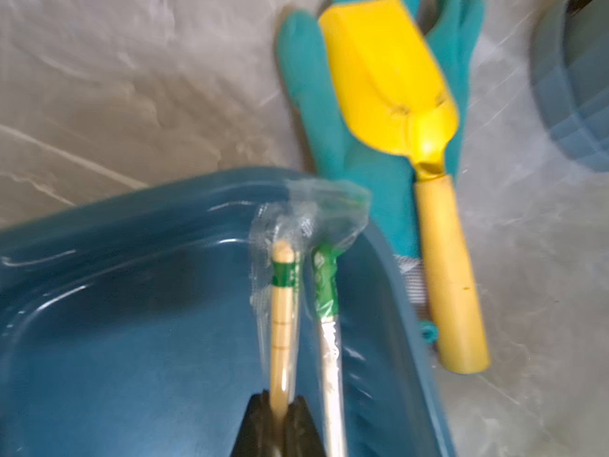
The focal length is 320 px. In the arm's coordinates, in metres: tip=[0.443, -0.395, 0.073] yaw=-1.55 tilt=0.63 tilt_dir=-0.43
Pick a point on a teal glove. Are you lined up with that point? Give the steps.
Teal glove: at (346, 159)
Where the gripper would land, going straight down: (234, 360)
Error right in the picture: about 0.053 m
Error up in the picture: about 0.092 m
Picture right, in the arm's axes = (cos(yaw), sin(yaw)) = (cos(-1.55), sin(-1.55)) = (0.021, -1.000)
Picture up, in the arm's axes = (-sin(yaw), cos(yaw)) = (1.000, 0.021)
Move = error right * picture right + error up * picture up = 0.053 * (0.021, -1.000) + 0.092 * (1.000, 0.021) = (0.093, -0.051) m
Target = tip + move = (0.443, -0.395) + (0.093, -0.051) = (0.536, -0.446) m
Length of the move = sqrt(0.093^2 + (-0.051)^2) = 0.106 m
Lined up (within 0.02 m)? 0.106 >= 0.02, so no
